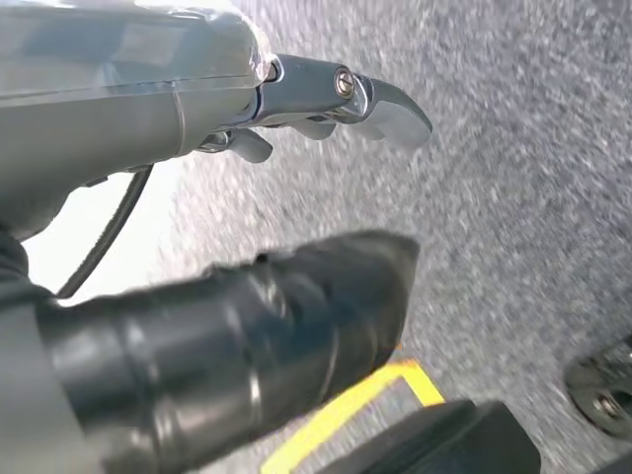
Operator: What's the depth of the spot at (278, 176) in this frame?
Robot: 45.4 centimeters
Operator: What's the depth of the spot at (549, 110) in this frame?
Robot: 28.0 centimeters
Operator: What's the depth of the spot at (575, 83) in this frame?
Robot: 26.8 centimeters
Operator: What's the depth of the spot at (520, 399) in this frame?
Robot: 31.7 centimeters
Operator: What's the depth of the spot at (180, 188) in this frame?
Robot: 57.7 centimeters
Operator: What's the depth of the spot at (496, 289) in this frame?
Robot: 31.8 centimeters
